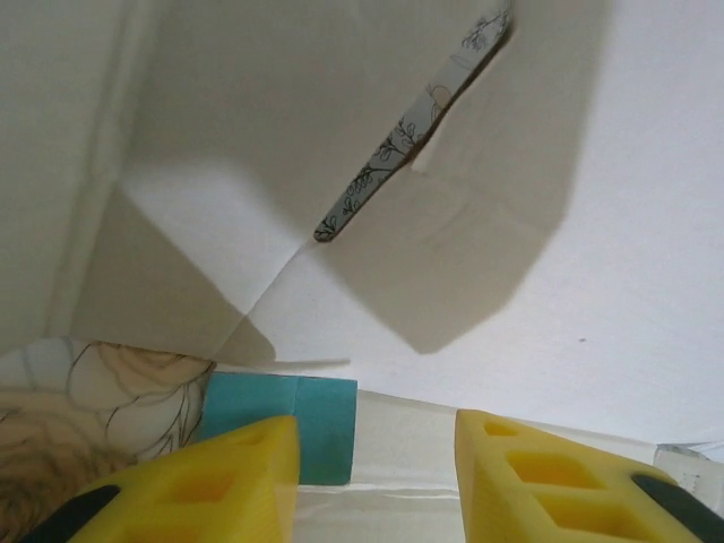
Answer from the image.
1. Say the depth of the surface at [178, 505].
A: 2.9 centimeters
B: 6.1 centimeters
B: 6.1 centimeters
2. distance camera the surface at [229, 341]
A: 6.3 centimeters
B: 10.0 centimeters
B: 10.0 centimeters
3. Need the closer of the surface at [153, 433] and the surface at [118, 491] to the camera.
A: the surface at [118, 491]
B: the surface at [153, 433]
A: the surface at [118, 491]
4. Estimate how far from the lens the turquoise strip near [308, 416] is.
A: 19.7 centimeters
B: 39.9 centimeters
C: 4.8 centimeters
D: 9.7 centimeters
D: 9.7 centimeters
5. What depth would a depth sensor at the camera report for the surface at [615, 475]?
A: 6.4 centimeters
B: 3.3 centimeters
A: 6.4 centimeters
